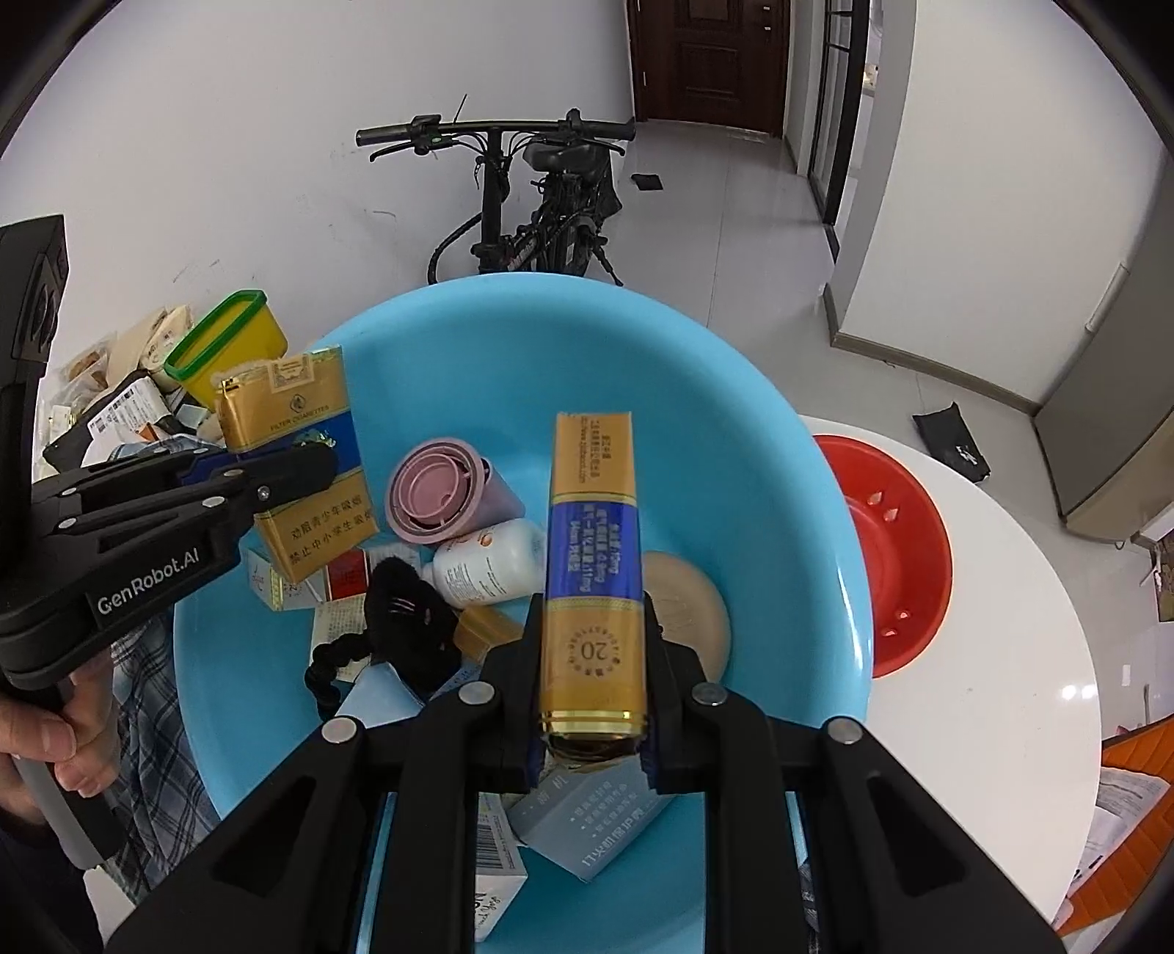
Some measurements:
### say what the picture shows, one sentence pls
Two black grippers each hold a gold and blue cigarette pack over a big blue basin of assorted small items.

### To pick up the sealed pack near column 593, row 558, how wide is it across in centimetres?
2.0cm

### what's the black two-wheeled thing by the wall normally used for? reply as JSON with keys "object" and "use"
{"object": "bike", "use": "riding from place to place"}

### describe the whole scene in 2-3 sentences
A large light-blue tub holding boxes, a white bottle, a pink cup-like item and a black fuzzy item sits on a white table, with a red plastic basket beside it. Two black grippers are in the foreground, each holding a gold and blue pack, and a person's hand is on the left one. Behind the table is a tiled hallway with a black bike against a white wall and a dark brown door at the end.

